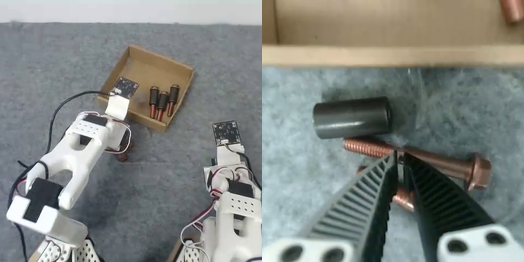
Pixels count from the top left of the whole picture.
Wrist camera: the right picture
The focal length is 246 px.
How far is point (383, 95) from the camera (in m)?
0.133
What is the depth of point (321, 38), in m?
0.136
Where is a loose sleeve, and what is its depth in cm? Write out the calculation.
Position in the image: (351, 117)
Opposite edges: (312, 122), (391, 114)
Apparent span = sqrt((391 - 312)**2 + (122 - 114)**2) = 79 px
True span ~ 4.0 cm
Distance = focal length * true span / apparent span = 246 * 4.0 / 79 = 12.5 cm
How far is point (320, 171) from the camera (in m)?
0.138
